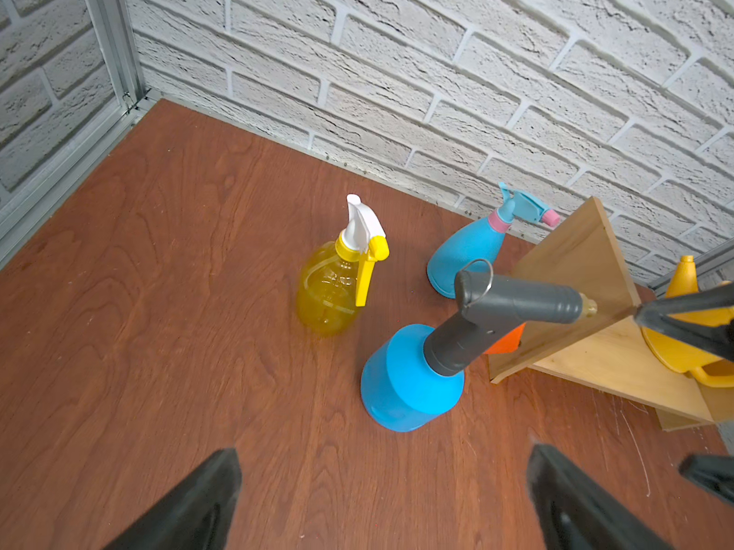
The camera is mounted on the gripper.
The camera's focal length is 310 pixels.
Do you know how far the fingertips are from the yellow bottle at (336,272)? In centimeters, please. Answer: 25.1 centimeters
How far across, left or right, is the light-blue spray bottle at (478,240) from the jaws? In centimeters, please. Answer: 12.7 centimeters to the right
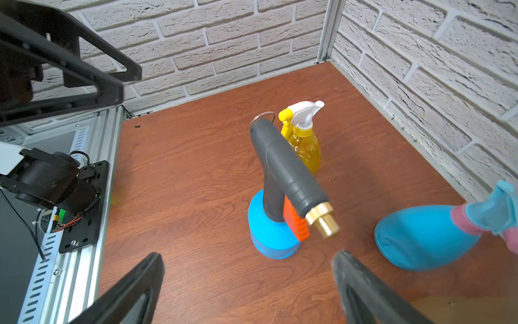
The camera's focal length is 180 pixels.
Do you know how far the fingertips are from the yellow spray bottle? In centimeters, please. Answer: 20.9 centimeters
